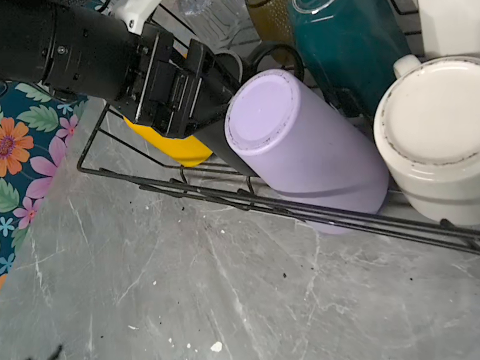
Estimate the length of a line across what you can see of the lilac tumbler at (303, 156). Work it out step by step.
Physical size ≈ 6.7 cm
Opposite edges: (275, 190), (339, 113)
Size in the image = √((339 - 275)² + (190 - 113)²) = 100 px
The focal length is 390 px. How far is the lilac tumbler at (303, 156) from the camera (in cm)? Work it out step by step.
Depth = focal length · physical size / size in the image = 390 · 6.7 / 100 = 26.1 cm
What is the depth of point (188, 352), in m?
0.40
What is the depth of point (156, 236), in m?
0.50
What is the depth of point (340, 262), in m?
0.35
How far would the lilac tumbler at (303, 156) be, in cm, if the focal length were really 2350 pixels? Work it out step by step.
Depth = focal length · physical size / size in the image = 2350 · 6.7 / 100 = 157.4 cm
